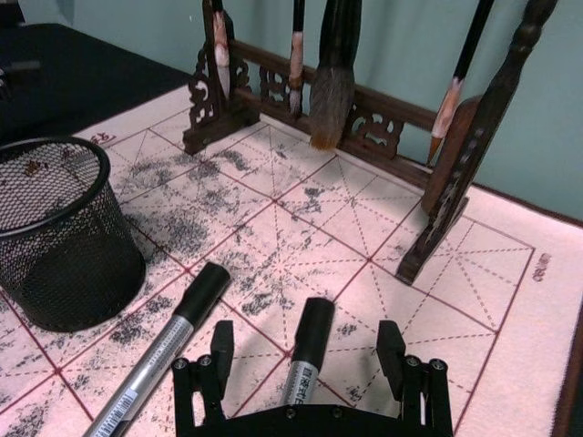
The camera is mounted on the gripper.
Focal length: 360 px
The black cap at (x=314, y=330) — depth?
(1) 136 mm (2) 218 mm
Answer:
2
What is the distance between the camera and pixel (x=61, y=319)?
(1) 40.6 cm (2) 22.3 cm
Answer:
2
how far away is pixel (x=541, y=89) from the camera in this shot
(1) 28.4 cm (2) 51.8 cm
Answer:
1
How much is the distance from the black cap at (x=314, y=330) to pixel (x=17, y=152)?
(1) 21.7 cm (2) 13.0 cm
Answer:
1
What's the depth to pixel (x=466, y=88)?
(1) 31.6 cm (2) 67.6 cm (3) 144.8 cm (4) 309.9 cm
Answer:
1
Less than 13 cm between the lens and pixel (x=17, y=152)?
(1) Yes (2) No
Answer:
2
